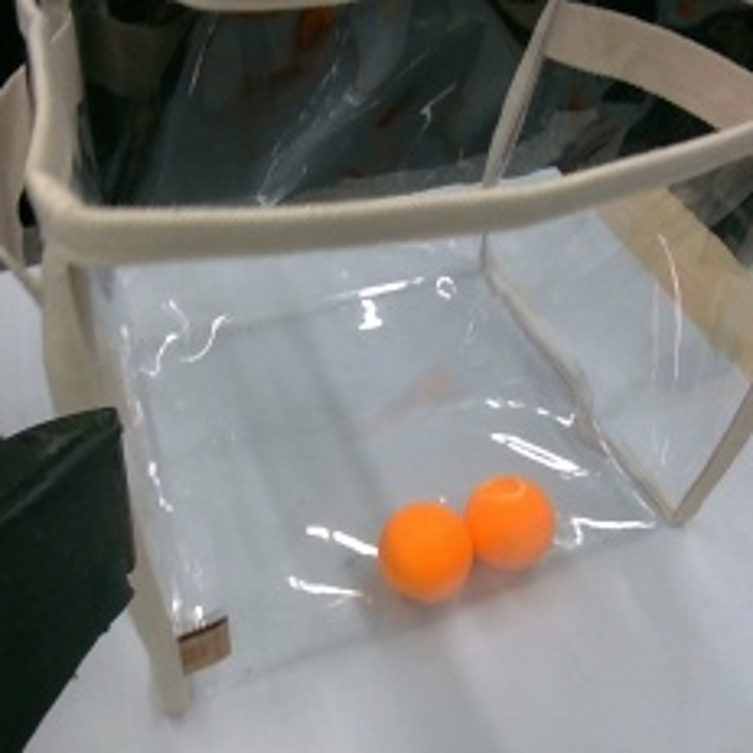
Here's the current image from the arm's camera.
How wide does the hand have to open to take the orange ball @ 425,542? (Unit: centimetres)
3.8 centimetres

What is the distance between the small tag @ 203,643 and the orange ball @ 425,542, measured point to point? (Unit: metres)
About 0.093 metres.

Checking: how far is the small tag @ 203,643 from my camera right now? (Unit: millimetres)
It's roughly 239 millimetres from the lens.

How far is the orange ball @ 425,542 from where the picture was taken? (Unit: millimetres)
About 288 millimetres from the camera.

